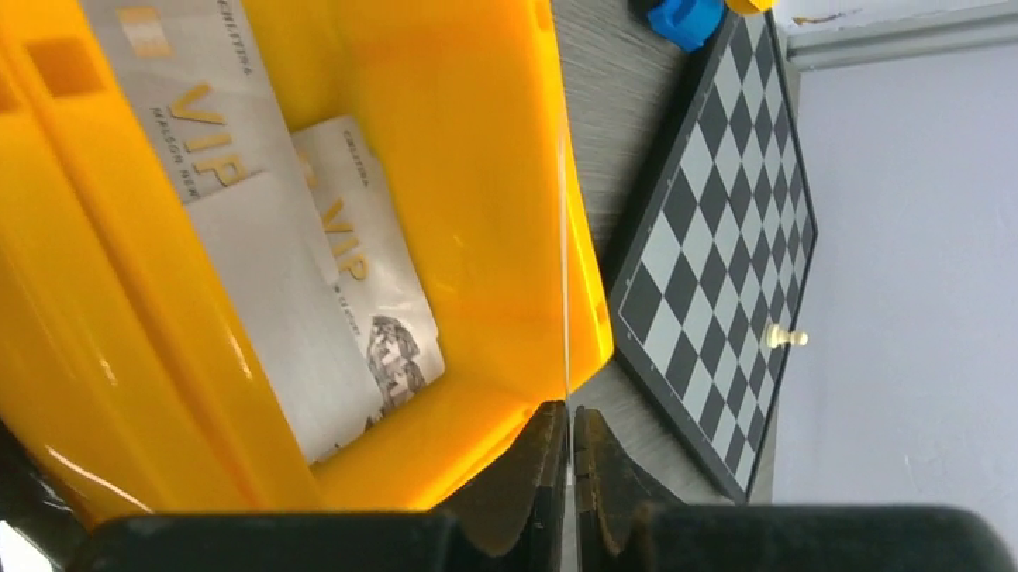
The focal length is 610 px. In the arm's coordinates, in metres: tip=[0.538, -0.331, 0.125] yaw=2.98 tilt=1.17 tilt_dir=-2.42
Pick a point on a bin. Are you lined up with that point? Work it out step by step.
Bin: pixel (123, 381)
Spot straight below the gripper: (345, 383)
Offset right in the picture ~ -0.085 m
Offset up in the picture ~ 0.018 m
Picture right, in the arm's axes = (cos(yaw), sin(yaw)) = (cos(2.98), sin(2.98)) = (-0.987, 0.161)
Picture up, in the arm's axes = (-sin(yaw), cos(yaw)) = (-0.161, -0.987)
Move = offset right * picture right + offset up * picture up = -0.085 * (-0.987, 0.161) + 0.018 * (-0.161, -0.987) = (0.081, -0.031) m
Goal = tip + move = (0.538, -0.331) + (0.081, -0.031) = (0.619, -0.362) m
Length of the move = sqrt(0.081**2 + (-0.031)**2) = 0.087 m
Lined up (within 0.02 m)? 0.087 >= 0.02, so no
